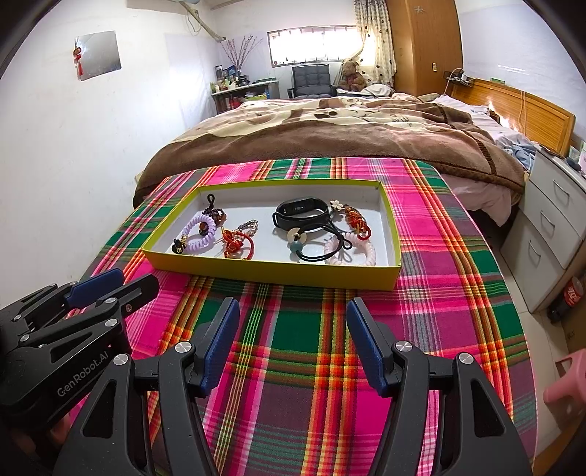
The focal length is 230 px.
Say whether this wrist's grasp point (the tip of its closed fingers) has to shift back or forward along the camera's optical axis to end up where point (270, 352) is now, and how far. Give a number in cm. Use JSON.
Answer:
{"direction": "forward", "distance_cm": 3.4}

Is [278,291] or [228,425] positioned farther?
[278,291]

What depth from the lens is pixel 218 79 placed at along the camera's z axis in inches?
85.94

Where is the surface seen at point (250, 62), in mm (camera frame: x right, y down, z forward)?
(-527, -2363, 2160)

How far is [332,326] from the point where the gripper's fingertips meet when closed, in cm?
6.2

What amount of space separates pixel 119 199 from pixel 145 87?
96.7 centimetres

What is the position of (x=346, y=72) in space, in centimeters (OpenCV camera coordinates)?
(63.7, -200.4, 198.8)

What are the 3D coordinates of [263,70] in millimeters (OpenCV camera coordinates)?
(-360, -2249, 2236)

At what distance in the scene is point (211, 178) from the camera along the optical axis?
0.435m

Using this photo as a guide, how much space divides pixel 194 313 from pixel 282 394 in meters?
0.114

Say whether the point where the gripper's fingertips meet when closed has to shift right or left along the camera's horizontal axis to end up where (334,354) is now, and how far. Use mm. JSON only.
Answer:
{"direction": "right", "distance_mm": 32}

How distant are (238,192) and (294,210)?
0.099m

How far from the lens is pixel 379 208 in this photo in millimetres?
276

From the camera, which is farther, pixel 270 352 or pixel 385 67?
pixel 385 67

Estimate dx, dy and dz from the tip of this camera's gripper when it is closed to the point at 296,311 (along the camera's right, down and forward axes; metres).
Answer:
(0.003, 0.020, 0.059)

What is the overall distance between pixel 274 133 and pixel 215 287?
0.737m

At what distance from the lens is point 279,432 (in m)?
0.114

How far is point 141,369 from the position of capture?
0.061 m

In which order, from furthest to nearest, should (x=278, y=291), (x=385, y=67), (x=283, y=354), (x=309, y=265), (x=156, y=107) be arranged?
(x=385, y=67), (x=156, y=107), (x=278, y=291), (x=309, y=265), (x=283, y=354)

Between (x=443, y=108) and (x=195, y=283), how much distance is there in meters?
1.474

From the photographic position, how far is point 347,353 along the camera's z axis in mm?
154

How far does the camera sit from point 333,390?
13.4 cm

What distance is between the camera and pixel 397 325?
0.163m

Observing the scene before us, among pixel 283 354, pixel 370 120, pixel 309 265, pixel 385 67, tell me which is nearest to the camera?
pixel 283 354

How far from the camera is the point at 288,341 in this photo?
0.553 ft

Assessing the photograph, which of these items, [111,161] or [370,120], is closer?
[370,120]

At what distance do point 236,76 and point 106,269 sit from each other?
297.2 cm
